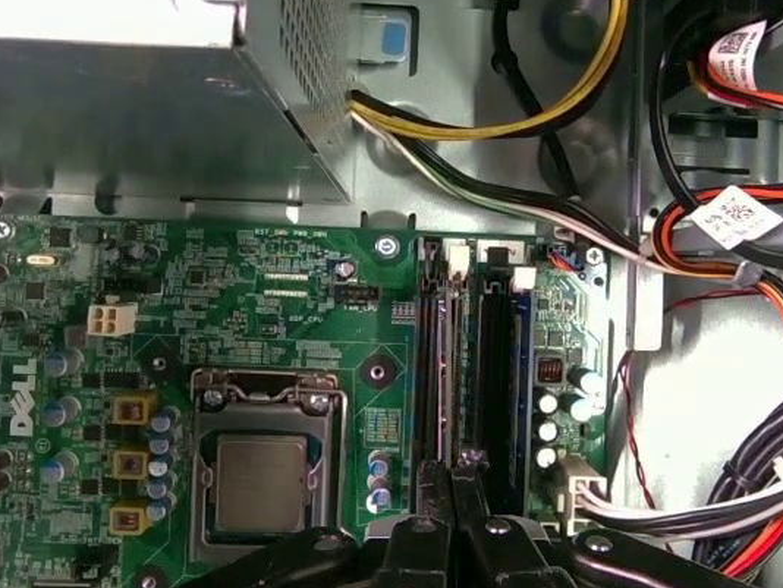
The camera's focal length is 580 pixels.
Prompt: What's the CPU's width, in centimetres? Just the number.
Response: 3.0

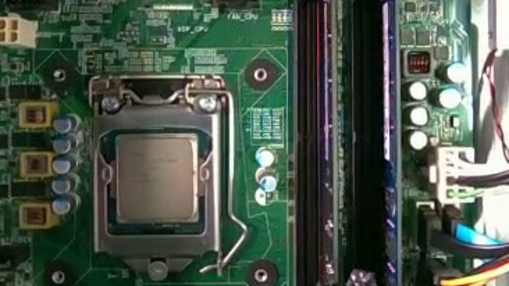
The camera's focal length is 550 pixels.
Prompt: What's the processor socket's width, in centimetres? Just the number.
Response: 3.0

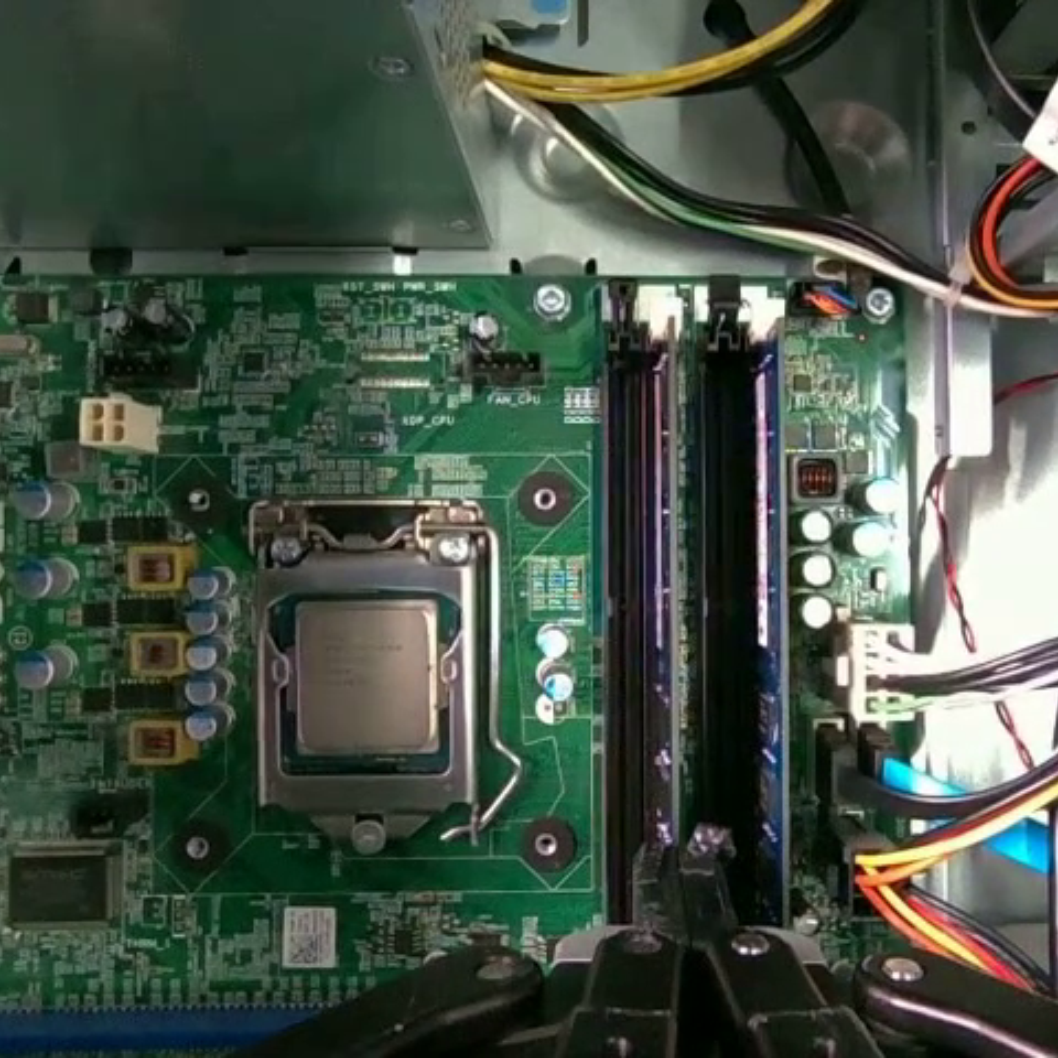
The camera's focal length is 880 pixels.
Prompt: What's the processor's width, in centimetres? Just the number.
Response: 3.1

